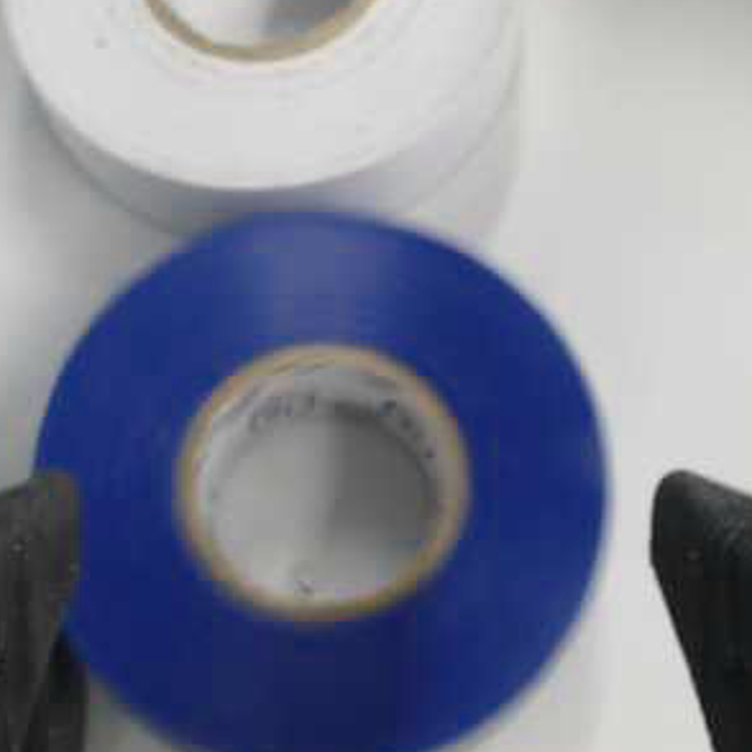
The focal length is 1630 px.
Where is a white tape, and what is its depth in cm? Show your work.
Position in the image: (354, 111)
Edges: (14, 38), (520, 38)
Size in the image = 520 - 14 = 506 px
Real size ≈ 7.3 cm
Distance = focal length × real size / size in the image = 1630 × 7.3 / 506 = 23.5 cm
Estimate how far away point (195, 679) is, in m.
0.206
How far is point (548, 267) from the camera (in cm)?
24.0
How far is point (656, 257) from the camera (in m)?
0.239
